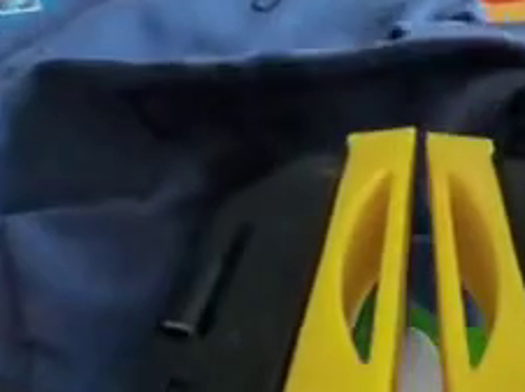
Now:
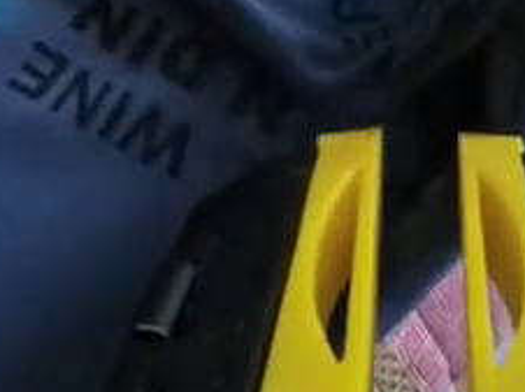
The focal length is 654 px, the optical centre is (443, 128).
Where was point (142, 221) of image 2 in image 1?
out of view
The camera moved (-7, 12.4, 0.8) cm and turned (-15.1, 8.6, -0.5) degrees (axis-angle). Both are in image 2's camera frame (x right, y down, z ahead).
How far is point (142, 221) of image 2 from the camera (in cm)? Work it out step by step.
In image 1: out of view, so can't triangulate
Depth ≈ 19.7 cm
